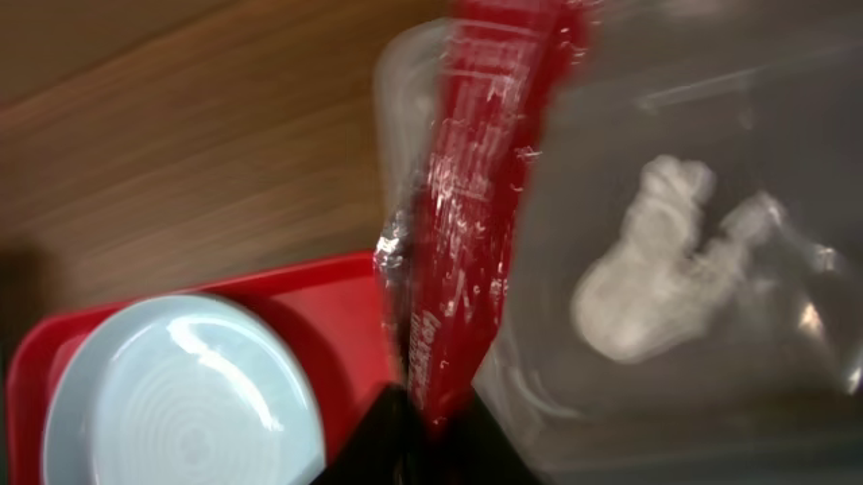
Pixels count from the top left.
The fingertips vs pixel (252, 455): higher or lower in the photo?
higher

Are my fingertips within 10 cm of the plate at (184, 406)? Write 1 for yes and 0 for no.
0

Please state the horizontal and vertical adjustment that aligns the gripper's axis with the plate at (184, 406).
left by 15.0 cm, then down by 13.2 cm

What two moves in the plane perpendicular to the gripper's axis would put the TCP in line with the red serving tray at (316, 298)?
left by 6.7 cm, then down by 6.8 cm

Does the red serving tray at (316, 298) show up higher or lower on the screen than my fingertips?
higher

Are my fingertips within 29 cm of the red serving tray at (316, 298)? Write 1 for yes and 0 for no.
1

